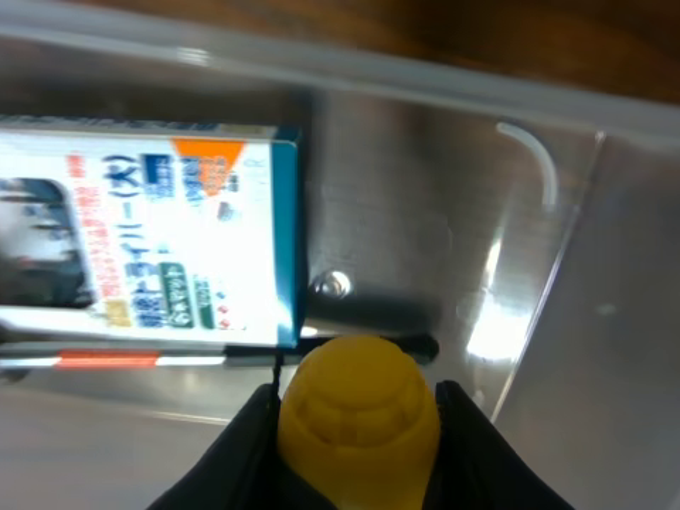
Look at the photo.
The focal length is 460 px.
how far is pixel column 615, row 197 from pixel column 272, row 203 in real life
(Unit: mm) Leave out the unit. 126
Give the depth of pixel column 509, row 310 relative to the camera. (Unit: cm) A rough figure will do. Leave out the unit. 19
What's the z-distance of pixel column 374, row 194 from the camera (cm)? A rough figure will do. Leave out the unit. 17
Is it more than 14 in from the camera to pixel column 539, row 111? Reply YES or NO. NO
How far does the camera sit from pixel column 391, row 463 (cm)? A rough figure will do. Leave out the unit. 7
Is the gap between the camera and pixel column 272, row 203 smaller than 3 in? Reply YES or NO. NO
